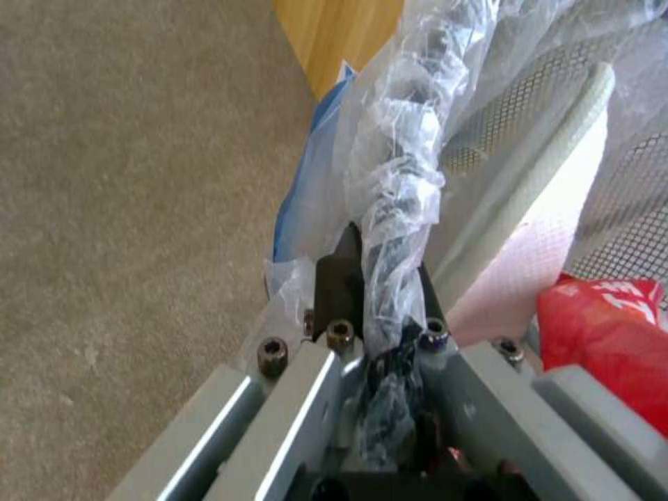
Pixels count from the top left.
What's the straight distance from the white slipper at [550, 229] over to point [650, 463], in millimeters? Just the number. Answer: 105
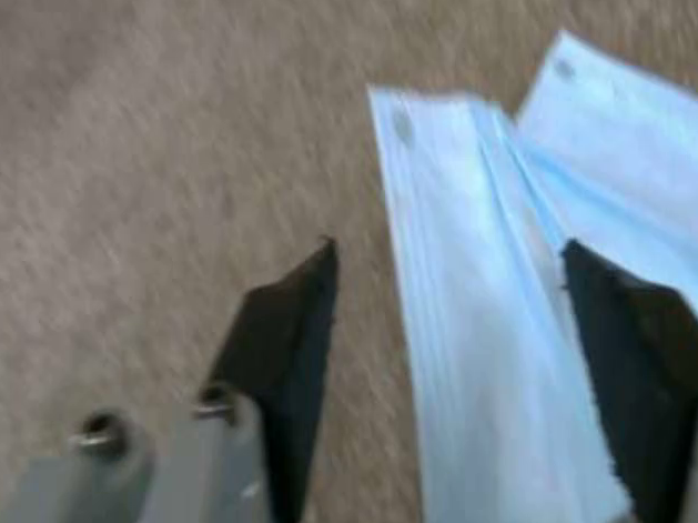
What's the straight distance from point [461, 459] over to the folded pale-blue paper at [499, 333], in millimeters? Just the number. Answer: 28
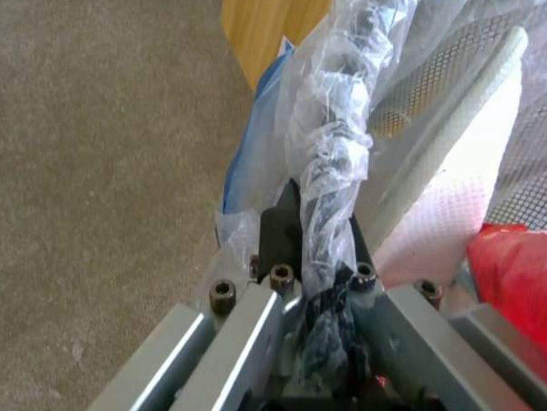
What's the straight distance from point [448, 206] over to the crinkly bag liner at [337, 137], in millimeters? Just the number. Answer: 96
